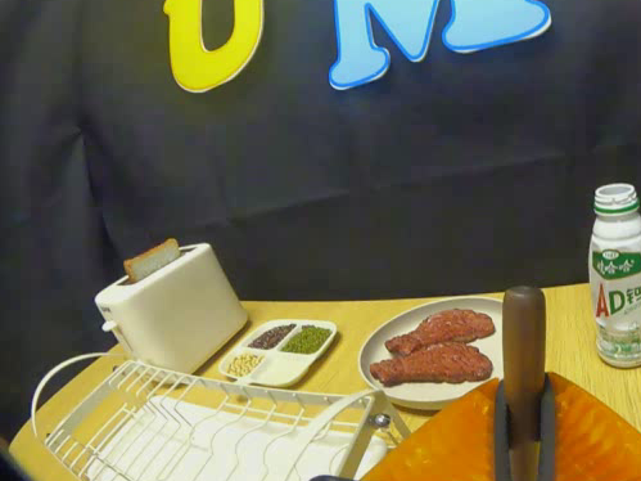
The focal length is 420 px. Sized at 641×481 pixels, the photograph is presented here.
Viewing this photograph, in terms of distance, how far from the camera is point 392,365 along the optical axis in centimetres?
44.4

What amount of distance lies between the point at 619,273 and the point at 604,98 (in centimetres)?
29.2

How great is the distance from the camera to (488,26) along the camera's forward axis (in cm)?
44.9

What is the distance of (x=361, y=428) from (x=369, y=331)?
1.029 feet

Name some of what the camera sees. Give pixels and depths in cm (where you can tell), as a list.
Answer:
- white dish rack [206, 454]
- orange plate [591, 441]: 8.1 cm
- bottle [624, 281]: 27.1 cm
- spoon [523, 349]: 10.7 cm

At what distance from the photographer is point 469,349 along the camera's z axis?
421mm

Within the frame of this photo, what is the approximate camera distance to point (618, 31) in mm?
358

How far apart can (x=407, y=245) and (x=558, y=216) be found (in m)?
0.23

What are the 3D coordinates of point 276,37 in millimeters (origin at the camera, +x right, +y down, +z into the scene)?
(-110, -371, 643)

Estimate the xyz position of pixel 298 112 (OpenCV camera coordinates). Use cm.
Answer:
(-4.9, -22.8, 66.1)

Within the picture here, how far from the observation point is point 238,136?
0.74 m

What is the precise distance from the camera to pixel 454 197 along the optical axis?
56.4cm

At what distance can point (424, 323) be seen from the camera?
50.4 cm

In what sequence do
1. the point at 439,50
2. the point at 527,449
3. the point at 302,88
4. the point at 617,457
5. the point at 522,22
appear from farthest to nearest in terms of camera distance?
the point at 302,88 → the point at 439,50 → the point at 522,22 → the point at 527,449 → the point at 617,457

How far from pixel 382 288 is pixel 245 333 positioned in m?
0.25

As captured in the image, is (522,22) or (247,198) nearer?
(522,22)

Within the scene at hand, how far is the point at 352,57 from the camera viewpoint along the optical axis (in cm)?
58.0

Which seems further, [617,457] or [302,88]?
[302,88]
